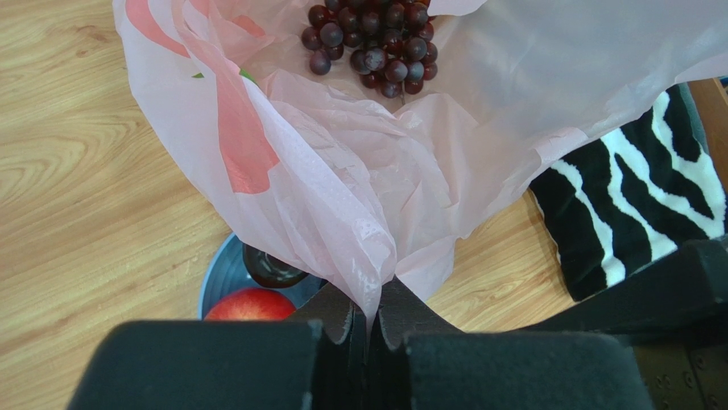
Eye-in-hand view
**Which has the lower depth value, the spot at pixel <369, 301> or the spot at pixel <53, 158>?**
the spot at pixel <369, 301>

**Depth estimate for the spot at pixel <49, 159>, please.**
30.4 centimetres

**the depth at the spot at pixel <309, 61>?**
33.0 centimetres

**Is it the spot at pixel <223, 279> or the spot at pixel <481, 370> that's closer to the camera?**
the spot at pixel <481, 370>

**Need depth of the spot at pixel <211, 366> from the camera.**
3.1 centimetres

